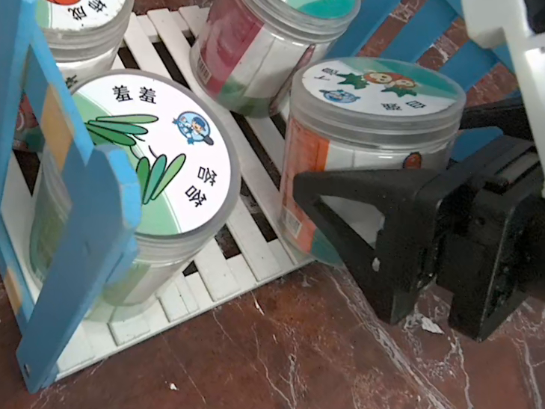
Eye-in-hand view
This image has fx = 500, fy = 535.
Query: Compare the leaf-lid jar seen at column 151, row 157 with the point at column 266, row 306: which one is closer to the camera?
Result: the leaf-lid jar seen at column 151, row 157
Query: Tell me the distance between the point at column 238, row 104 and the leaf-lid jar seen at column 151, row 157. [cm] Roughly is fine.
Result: 17 centimeters
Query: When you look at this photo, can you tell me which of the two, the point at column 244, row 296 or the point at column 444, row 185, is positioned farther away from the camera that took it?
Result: the point at column 244, row 296
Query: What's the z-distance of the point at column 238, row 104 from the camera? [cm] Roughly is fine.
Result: 36 centimeters
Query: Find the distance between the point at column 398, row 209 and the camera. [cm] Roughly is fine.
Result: 23 centimeters
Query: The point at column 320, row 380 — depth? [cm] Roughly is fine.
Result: 32 centimeters
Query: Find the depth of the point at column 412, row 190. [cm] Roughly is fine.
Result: 22 centimeters
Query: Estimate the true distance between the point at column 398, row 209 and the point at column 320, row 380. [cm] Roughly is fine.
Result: 13 centimeters
